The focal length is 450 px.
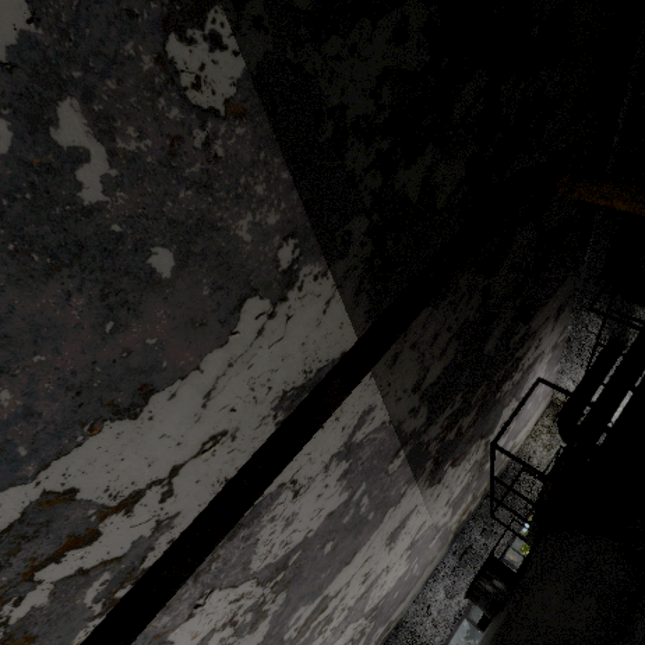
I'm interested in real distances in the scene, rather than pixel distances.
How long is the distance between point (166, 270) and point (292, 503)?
4.76 metres

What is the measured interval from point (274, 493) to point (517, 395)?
11.8 m

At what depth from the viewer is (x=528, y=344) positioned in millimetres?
13486

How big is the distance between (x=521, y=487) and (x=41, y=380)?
21.0m

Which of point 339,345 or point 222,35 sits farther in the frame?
point 339,345

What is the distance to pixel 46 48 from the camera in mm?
2717

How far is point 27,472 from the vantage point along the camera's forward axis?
3727 millimetres

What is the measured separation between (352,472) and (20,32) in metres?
7.50

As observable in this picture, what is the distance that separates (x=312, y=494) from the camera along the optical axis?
7473 mm

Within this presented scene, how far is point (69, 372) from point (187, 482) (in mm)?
2143

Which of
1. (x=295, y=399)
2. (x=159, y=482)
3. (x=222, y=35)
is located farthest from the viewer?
(x=295, y=399)

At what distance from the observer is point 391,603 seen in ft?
51.1

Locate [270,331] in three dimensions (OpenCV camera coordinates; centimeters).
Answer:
(-57, 11, 504)

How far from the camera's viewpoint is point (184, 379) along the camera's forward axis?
4.47m

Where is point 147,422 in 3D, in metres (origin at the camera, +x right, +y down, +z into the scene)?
(-1.67, 0.97, 4.37)

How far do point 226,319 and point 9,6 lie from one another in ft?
8.77

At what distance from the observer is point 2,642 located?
4.27 metres

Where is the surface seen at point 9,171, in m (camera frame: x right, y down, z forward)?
(-1.87, -0.90, 2.83)

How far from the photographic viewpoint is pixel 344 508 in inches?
343

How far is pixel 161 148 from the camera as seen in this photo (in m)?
3.39

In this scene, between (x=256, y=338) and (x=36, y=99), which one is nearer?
(x=36, y=99)

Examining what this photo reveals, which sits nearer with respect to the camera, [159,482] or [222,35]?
[222,35]

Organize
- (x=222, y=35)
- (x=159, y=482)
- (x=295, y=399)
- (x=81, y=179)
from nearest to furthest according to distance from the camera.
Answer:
(x=81, y=179), (x=222, y=35), (x=159, y=482), (x=295, y=399)
